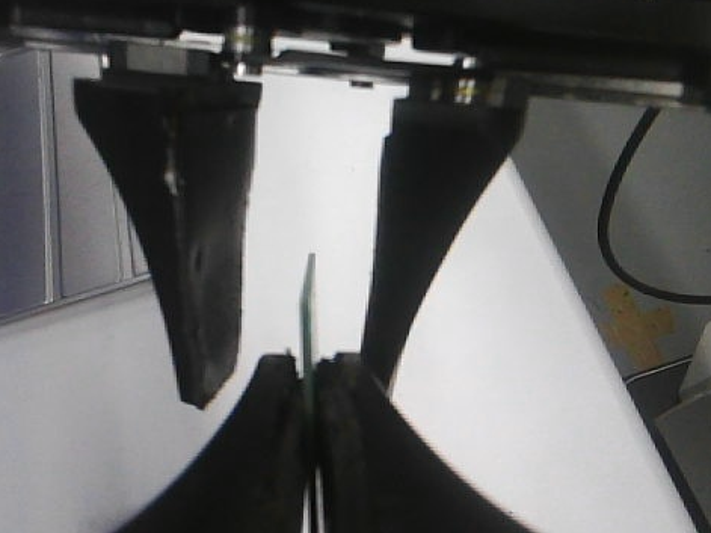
* **closest to lens, pixel <172, 27> or pixel <432, 296>:** pixel <172, 27>
* **camera proximity pixel <9, 79> vs pixel <260, 58>:** pixel <260, 58>
* **pixel <86, 524> depth estimate (cm):** 37
* **lens-to-pixel <467, 212> distance (cm):** 14
